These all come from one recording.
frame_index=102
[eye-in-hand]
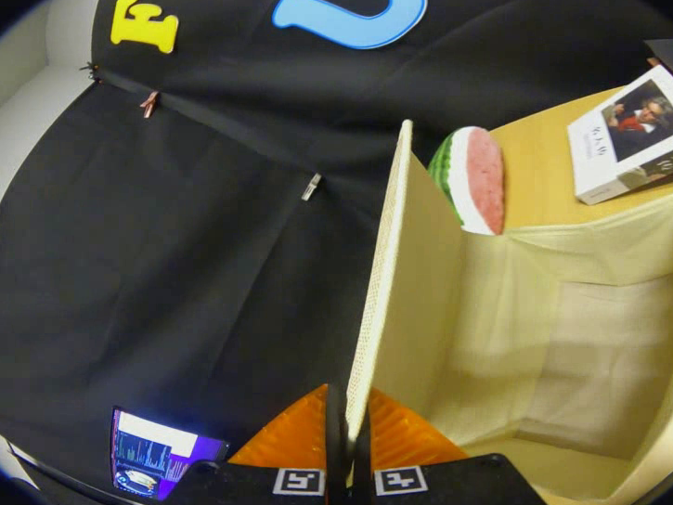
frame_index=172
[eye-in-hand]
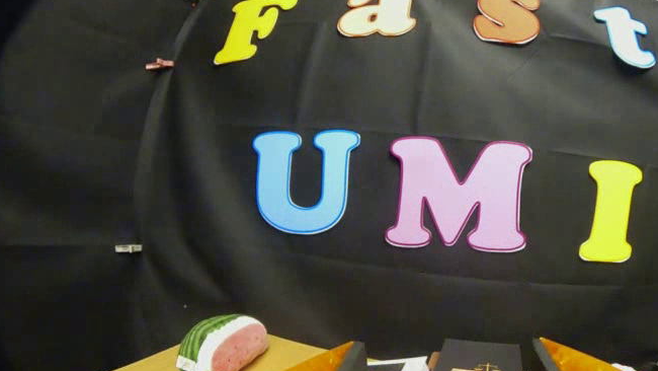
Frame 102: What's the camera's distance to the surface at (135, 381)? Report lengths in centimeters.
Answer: About 76.2 cm
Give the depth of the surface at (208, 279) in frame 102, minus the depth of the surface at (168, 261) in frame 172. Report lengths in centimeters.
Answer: -19.1 cm
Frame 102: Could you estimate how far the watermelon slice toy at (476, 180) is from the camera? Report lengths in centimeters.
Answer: About 48.3 cm
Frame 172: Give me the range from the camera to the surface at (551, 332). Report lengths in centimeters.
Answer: About 66.1 cm
